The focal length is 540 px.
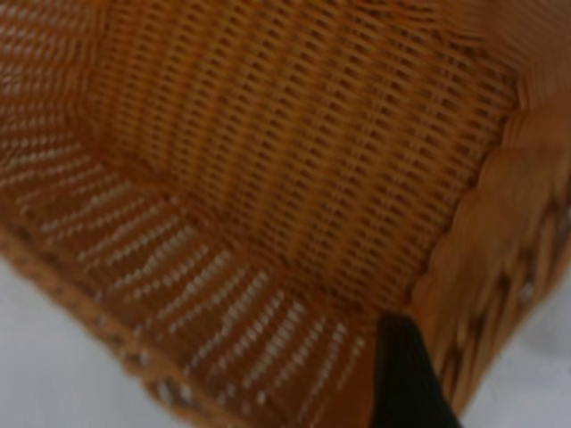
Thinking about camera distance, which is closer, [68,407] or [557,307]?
[557,307]

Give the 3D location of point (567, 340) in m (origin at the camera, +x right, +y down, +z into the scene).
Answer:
(0.115, 0.049, 0.219)

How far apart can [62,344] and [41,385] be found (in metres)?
0.038

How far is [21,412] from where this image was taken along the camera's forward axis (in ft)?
1.223

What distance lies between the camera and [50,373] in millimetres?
359

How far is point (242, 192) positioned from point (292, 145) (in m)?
0.035

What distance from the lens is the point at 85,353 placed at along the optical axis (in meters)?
0.342

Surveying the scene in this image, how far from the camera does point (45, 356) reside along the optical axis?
0.358 meters

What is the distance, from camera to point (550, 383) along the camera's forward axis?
0.731ft

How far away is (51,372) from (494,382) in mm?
273

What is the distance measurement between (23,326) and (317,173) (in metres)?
0.237

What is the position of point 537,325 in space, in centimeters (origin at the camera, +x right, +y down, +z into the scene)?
(10.5, 4.4, 22.4)

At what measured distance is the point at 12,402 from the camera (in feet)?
1.232

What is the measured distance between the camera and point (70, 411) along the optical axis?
354mm

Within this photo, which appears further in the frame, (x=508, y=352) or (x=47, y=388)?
(x=47, y=388)

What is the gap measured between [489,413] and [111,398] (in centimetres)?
21.9

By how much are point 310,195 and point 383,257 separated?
44 mm

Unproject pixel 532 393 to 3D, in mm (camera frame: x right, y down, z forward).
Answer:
(104, 72, 226)

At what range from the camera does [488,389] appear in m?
0.235

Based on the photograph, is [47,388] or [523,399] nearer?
[523,399]

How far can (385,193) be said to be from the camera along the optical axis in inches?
9.55
